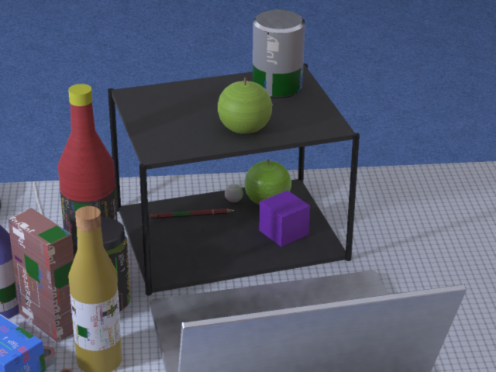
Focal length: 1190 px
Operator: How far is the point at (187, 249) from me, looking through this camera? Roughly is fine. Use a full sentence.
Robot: The estimated depth of the point at (187, 249) from the camera is 1.8 meters.
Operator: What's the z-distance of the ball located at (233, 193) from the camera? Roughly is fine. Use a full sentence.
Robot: The camera sees the ball located at (233, 193) at a depth of 1.8 meters.
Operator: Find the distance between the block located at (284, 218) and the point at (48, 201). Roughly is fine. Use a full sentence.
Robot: The Euclidean distance from the block located at (284, 218) to the point at (48, 201) measures 0.4 meters.
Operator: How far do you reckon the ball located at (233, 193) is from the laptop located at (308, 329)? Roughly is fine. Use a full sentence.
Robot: The real-world distance between the ball located at (233, 193) and the laptop located at (308, 329) is approximately 0.5 meters.
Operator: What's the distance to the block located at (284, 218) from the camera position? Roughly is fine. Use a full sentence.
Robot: From the viewpoint of this photo, the block located at (284, 218) is 1.7 meters away.
